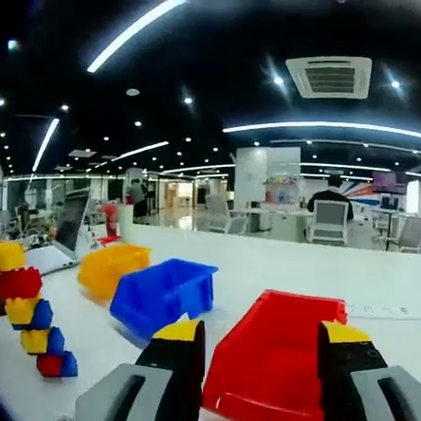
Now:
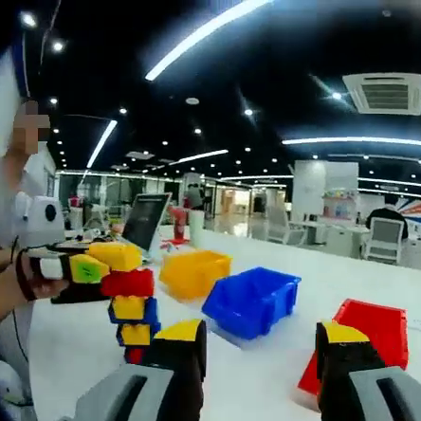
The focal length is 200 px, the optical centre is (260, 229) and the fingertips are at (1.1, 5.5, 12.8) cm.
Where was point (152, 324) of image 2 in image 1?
[48, 329]
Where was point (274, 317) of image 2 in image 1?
[181, 313]
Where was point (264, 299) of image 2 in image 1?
[168, 294]
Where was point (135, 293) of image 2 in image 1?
[23, 295]
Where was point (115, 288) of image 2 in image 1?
[5, 290]
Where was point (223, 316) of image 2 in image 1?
[128, 314]
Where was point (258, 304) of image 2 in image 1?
[162, 300]
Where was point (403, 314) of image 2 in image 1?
[341, 304]
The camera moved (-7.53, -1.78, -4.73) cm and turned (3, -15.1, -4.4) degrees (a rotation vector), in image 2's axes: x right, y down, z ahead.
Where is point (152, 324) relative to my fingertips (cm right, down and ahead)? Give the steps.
Match in image 1: (48, 329)
Lens distortion: too large to triangulate
Depth ≈ 19.1 cm
Right of the camera ≈ -12.8 cm
Down from the camera ≈ 11.3 cm
From the fingertips = (right, down, depth) - fingertips = (-12.8, 11.3, 19.1) - (1.1, 5.5, 12.8) = (-13.9, 5.8, 6.3) cm
If I closed now, would that point be between the fingertips? no
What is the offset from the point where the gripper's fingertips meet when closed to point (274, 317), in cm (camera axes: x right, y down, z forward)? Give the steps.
Match in image 1: (181, 313)
Lens distortion: too large to triangulate
Depth ≈ 33.4 cm
Right of the camera ≈ 2.5 cm
Down from the camera ≈ 15.8 cm
From the fingertips = (right, down, depth) - fingertips = (2.5, 15.8, 33.4) - (1.1, 5.5, 12.8) = (1.4, 10.3, 20.6) cm
If I closed now, would that point be between the fingertips? no
